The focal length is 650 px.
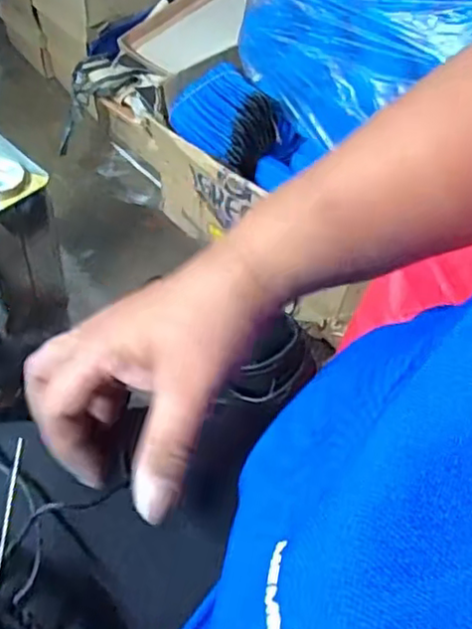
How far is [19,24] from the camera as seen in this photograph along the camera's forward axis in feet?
3.78

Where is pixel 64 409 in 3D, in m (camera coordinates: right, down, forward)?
(-0.078, 0.042, 0.302)

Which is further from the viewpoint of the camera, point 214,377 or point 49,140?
point 49,140

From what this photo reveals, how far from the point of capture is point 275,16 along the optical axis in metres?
0.76

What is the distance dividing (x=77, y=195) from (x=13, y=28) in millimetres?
421

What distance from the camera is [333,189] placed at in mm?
311

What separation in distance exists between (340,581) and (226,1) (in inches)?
39.38

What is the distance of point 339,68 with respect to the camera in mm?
716

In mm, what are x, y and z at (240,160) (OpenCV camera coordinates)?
(6, -191, 793)

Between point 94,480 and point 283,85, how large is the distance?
0.61 metres

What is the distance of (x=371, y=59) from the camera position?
0.68 meters

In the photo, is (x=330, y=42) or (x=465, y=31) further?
(x=330, y=42)

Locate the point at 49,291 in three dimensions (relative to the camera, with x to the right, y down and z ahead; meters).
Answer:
(-0.258, -0.033, 0.897)

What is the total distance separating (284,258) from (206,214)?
60.8 cm

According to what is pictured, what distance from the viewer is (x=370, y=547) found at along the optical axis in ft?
0.56

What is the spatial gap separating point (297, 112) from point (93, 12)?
39.8 centimetres

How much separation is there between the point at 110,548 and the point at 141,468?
44 millimetres

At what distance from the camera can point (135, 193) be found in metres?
1.04

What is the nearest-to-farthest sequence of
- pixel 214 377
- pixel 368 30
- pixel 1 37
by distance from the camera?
1. pixel 214 377
2. pixel 368 30
3. pixel 1 37

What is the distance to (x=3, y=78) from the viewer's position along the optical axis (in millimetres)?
1159

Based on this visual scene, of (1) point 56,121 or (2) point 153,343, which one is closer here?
(2) point 153,343

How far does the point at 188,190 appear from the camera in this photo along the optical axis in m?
0.92

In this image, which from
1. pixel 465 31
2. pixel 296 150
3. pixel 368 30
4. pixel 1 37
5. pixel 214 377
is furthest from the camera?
pixel 1 37
